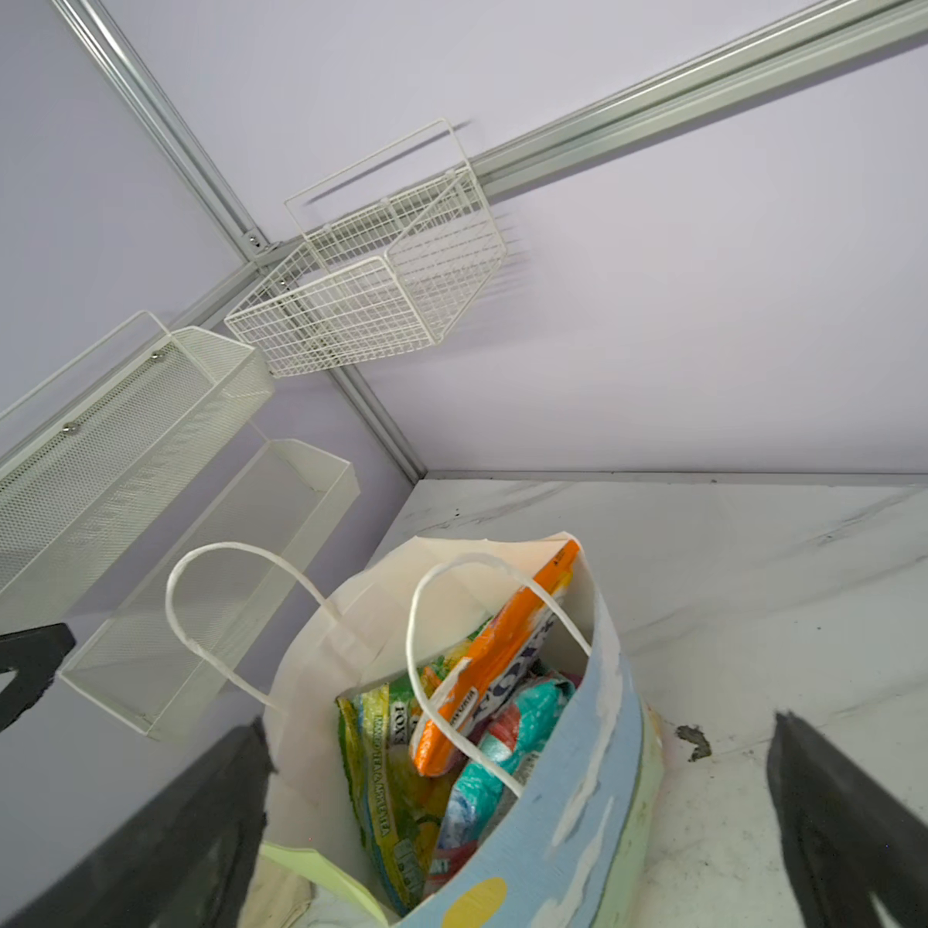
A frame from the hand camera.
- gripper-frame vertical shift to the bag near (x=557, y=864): down 0.188 m
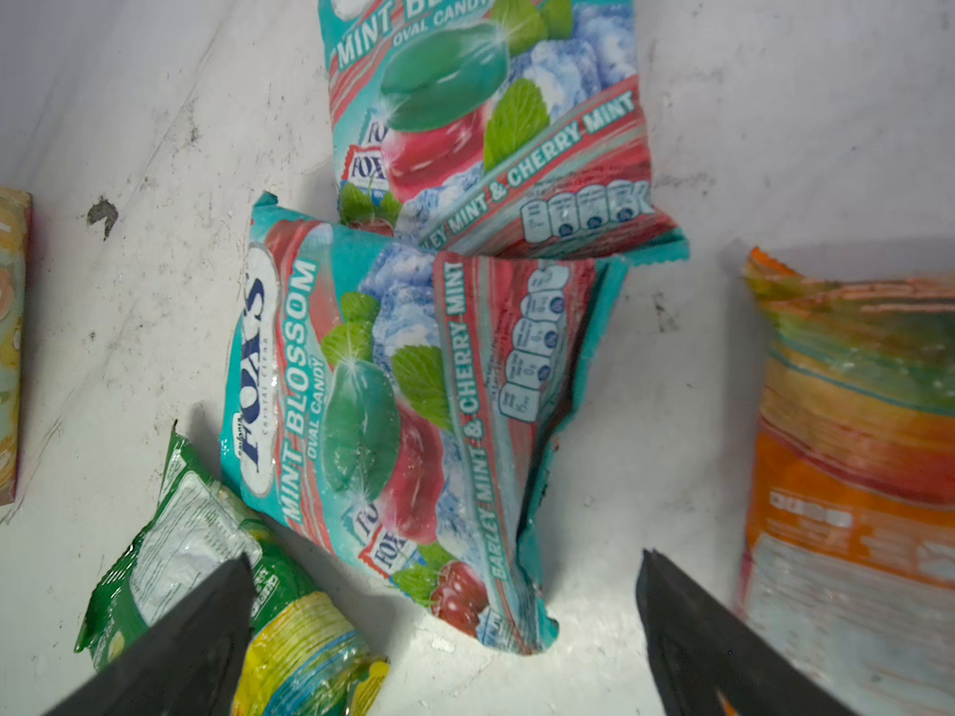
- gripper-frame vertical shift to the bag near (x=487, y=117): up 0.092 m
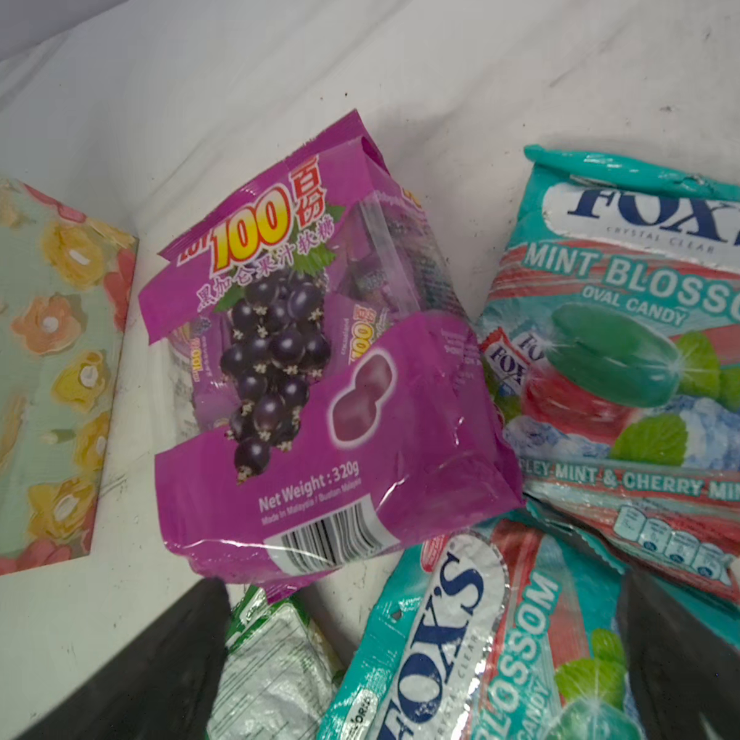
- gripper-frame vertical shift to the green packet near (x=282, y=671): down 0.116 m
